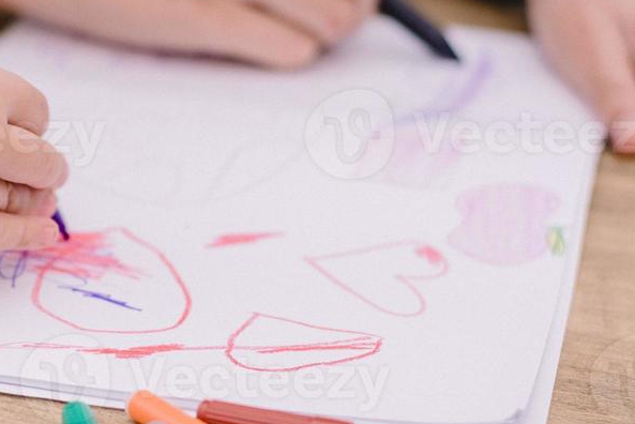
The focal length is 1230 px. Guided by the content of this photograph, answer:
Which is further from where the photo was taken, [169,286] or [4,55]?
[4,55]

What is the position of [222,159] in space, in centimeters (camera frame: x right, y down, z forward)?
(-4, -2, 48)

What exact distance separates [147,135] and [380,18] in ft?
0.55

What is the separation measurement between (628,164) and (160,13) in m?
0.21

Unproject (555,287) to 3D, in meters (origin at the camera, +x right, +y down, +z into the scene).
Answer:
(0.08, 0.02, 0.42)

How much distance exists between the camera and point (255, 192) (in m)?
0.46

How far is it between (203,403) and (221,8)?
24 cm

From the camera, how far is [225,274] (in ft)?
1.37

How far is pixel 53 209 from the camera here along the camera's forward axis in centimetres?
41

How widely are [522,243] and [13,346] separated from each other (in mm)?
182

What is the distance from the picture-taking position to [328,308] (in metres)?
0.40

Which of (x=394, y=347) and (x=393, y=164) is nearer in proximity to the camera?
(x=394, y=347)

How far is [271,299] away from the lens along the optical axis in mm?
406

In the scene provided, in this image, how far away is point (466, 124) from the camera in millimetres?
519

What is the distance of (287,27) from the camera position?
0.55 meters

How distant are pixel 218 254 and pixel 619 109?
0.63ft

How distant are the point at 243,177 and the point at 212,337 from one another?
0.10 meters

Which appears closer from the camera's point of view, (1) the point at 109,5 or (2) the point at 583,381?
(2) the point at 583,381

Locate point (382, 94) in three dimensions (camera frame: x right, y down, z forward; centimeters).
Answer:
(3, -5, 54)

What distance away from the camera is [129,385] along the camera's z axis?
36 centimetres

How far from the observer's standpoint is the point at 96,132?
49cm
